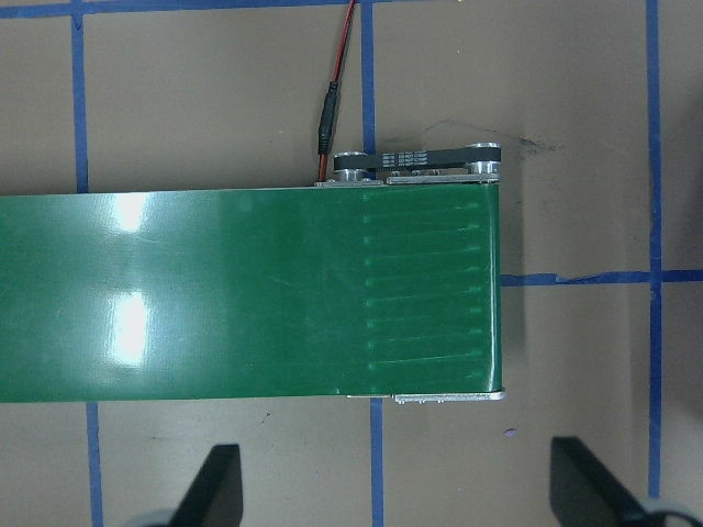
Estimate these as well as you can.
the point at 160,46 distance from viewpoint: 42 centimeters.
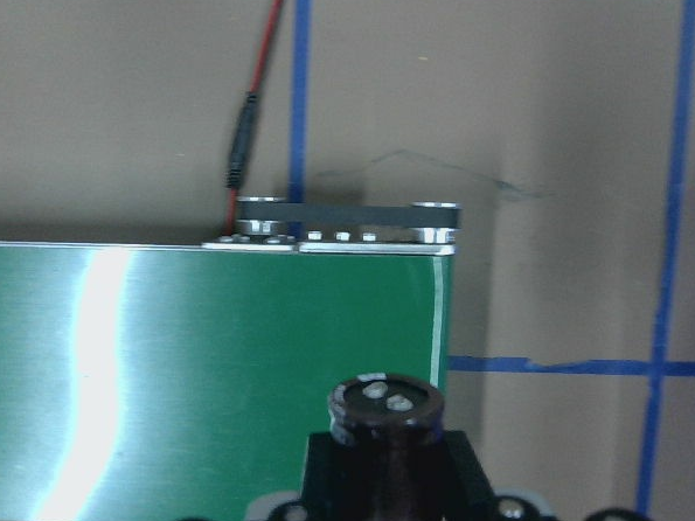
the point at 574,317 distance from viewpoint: 34 centimeters.
